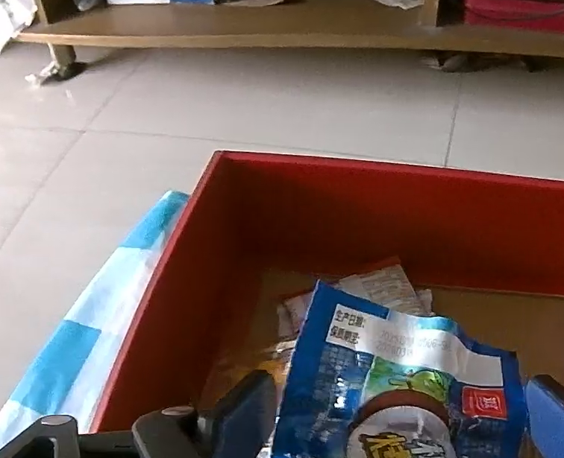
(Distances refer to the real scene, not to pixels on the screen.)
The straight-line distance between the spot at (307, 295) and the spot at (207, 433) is 165 millimeters.
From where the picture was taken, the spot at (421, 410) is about 128 millimeters away.
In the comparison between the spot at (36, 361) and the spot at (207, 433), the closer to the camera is the spot at (207, 433).
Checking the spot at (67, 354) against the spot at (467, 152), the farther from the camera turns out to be the spot at (467, 152).
